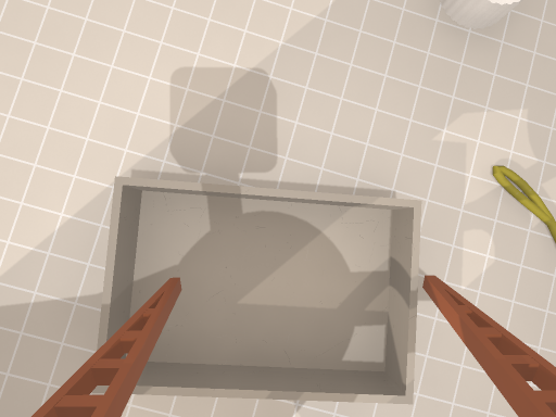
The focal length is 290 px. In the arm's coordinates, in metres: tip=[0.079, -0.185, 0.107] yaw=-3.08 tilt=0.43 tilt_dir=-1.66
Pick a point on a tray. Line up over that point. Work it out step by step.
Tray: pixel (267, 290)
Where the gripper would land: (297, 275)
Offset right in the picture ≈ -0.014 m
Offset up in the picture ≈ -0.007 m
Picture right, in the arm's axes = (cos(yaw), sin(yaw)) = (cos(-3.08), sin(-3.08)) = (-0.998, -0.062)
Picture up, in the arm's axes = (-sin(yaw), cos(yaw)) = (0.062, -0.998)
Move = offset right × picture right + offset up × picture up = -0.014 × (-0.998, -0.062) + (-0.007) × (0.062, -0.998) = (0.014, 0.008) m
Goal = tip + move = (0.079, -0.185) + (0.014, 0.008) = (0.093, -0.177) m
Distance to move = √(0.014² + 0.008²) = 0.016 m
Already lined up (within 0.02 m)? 0.016 < 0.02, so yes
